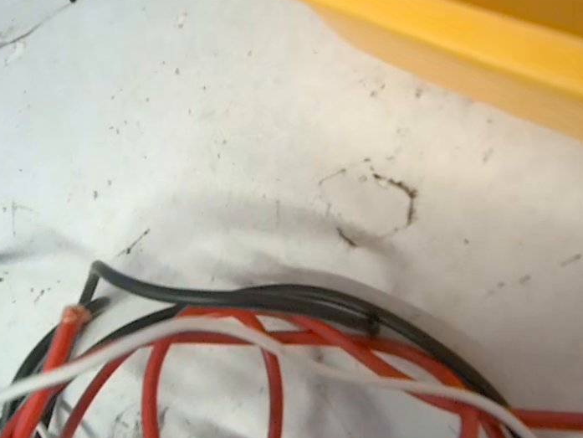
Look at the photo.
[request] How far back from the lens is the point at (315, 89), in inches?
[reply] ~5.9 inches
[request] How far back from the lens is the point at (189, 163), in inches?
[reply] ~6.5 inches
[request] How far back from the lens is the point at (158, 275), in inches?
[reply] ~6.4 inches
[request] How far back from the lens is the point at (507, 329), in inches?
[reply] ~4.9 inches
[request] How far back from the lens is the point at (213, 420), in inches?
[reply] ~5.9 inches
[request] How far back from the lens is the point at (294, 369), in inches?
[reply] ~5.6 inches
